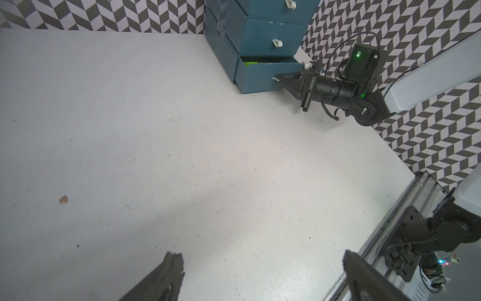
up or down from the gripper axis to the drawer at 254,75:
up
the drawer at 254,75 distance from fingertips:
0.427 meters
